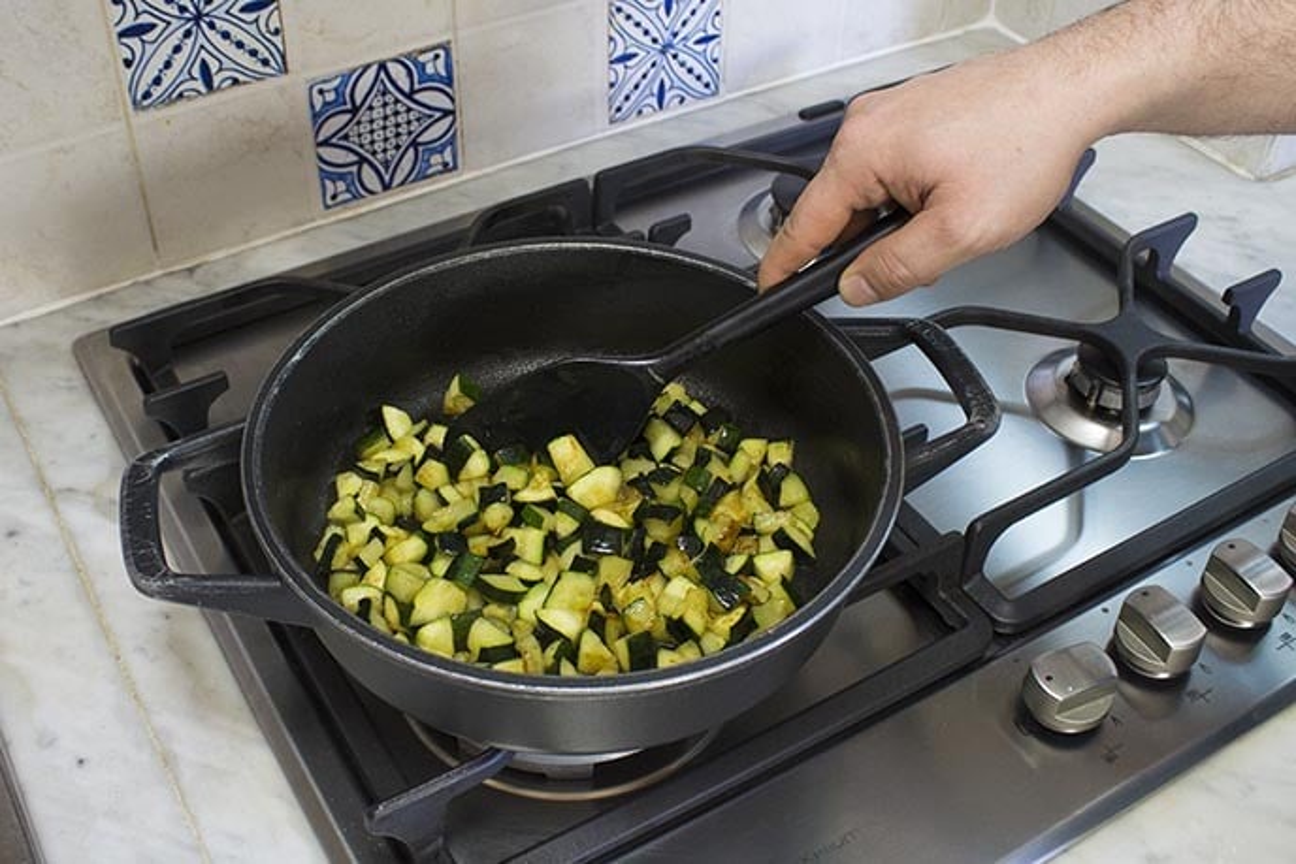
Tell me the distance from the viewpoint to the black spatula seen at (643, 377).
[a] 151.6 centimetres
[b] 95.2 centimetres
b
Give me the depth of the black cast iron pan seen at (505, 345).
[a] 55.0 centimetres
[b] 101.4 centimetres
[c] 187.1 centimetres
b
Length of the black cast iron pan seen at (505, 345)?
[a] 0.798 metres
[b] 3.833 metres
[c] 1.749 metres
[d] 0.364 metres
d
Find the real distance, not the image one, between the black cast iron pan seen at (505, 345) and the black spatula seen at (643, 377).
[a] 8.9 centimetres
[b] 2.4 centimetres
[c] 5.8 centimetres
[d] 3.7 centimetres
a
